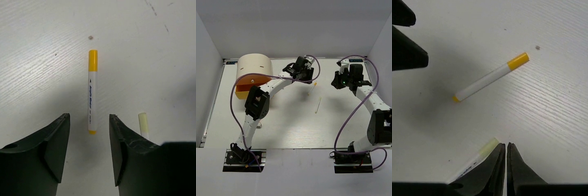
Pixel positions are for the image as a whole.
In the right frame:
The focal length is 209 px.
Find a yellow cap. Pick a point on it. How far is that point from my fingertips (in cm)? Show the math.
Where the fingertips would meet: pixel (506, 148), depth ≈ 14.9 cm
Yellow cap: pixel (518, 61), depth ≈ 29.0 cm
Forward = object depth − fingertip depth = 29.0 − 14.9 = 14.1 cm
Right of the fingertips ≈ 1.1 cm
Down from the fingertips ≈ -10.6 cm
Distance = √(forward² + right² + down²) = √(14.1² + 1.1² + (-10.6)²) = 17.7 cm
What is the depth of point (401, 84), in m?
0.321
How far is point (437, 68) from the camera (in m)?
0.313
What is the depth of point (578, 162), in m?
0.274
